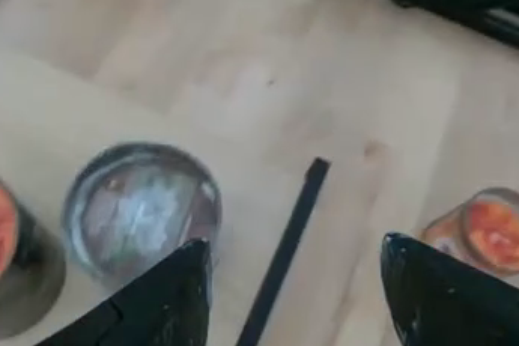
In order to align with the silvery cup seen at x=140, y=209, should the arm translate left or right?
For the silvery cup seen at x=140, y=209, it's left.

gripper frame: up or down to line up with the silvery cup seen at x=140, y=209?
Go down.

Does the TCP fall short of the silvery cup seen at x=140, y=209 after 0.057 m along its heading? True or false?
True.

